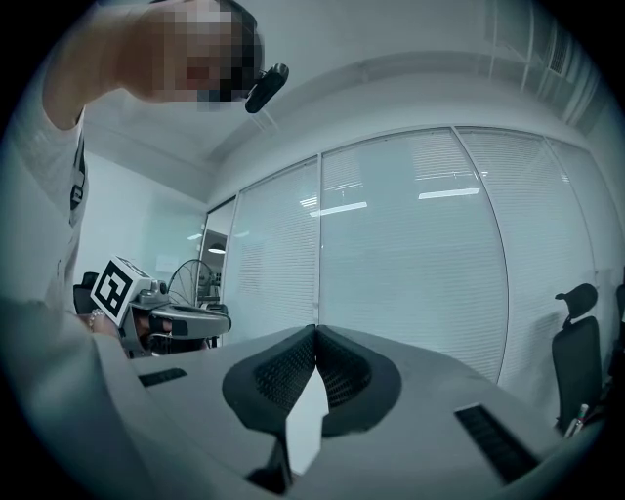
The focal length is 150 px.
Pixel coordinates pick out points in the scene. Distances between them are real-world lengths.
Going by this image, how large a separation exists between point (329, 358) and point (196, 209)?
2.941 m

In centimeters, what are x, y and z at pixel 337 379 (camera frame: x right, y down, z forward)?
(1.5, 7.8, 7.3)

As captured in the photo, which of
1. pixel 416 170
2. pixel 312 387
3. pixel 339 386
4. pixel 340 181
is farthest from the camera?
pixel 340 181

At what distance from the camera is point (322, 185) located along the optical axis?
1102 millimetres

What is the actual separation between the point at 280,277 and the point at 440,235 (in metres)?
1.094

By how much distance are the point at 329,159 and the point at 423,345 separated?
4.723ft

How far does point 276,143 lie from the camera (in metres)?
1.543

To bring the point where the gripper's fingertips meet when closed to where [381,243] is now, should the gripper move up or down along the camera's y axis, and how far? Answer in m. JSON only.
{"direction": "up", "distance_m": 0.099}

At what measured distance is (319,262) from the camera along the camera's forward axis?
3.227 ft

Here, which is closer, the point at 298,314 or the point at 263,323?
the point at 298,314

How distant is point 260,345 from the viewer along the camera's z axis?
75 mm

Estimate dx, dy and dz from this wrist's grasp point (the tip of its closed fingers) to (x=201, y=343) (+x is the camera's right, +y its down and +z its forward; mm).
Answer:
(-150, 78, 54)

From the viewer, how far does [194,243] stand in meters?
2.054

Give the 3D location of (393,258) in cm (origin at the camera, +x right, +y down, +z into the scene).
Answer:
(45.0, 3.8, 76.3)

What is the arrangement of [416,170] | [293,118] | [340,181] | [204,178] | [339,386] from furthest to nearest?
[204,178] → [293,118] → [340,181] → [416,170] → [339,386]

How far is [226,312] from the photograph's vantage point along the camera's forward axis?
3.266ft

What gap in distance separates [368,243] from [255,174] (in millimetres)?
1548

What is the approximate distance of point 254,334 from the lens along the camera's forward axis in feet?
3.797

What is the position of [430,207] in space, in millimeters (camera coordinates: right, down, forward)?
(676, -253, 697)

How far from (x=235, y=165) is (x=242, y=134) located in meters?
0.557

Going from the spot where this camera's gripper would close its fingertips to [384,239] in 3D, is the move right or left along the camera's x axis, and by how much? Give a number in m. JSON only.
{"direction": "right", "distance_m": 0.424}

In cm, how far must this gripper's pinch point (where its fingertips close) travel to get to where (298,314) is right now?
96.0

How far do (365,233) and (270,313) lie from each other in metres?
0.933

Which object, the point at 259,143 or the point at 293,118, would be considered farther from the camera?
the point at 259,143

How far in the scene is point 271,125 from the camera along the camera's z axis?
1653mm

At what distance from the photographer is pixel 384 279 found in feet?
2.511

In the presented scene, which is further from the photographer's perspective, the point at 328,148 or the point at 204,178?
the point at 204,178
